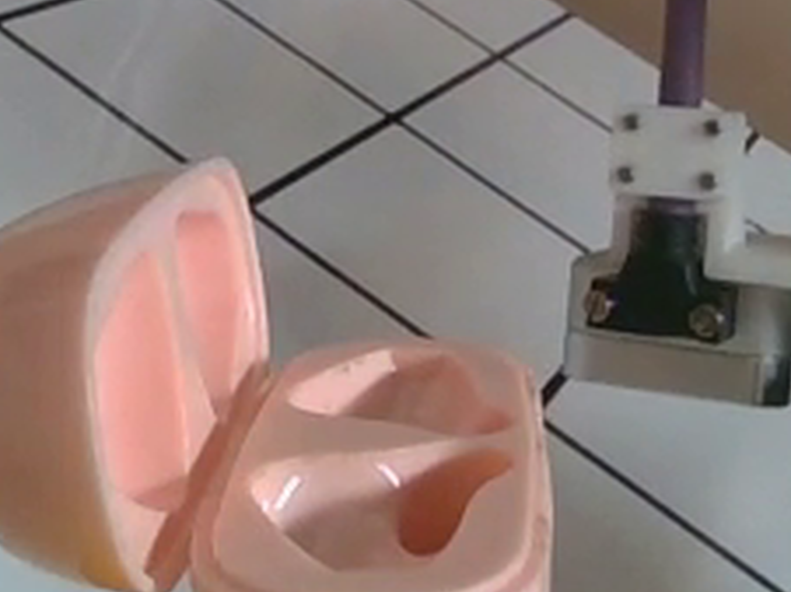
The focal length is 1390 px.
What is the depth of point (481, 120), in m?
0.512
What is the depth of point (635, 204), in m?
0.240
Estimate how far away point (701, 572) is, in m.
0.352
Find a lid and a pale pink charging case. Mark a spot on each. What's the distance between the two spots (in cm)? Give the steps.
Lid: at (96, 338), depth ~ 7.3 cm
Pale pink charging case: at (351, 502), depth ~ 8.4 cm
Gap in the image plane ~ 1.8 cm
Depth gap = 8.4 - 7.3 = 1.1 cm
Distance = sqrt(gap in the image plane**2 + depth gap**2) = sqrt(1.8**2 + 1.1**2) = 2.1 cm
